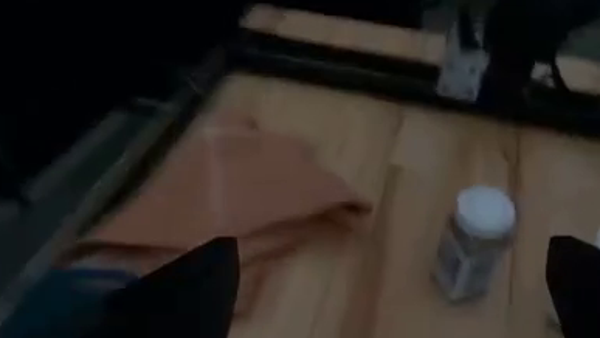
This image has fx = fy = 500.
(1) Is the round lid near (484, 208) more than 9 cm in width? Write 1 for yes and 0 for no.
Solution: 0
(2) Must the round lid go left or right to be in the horizontal centre of the picture?
Solution: left
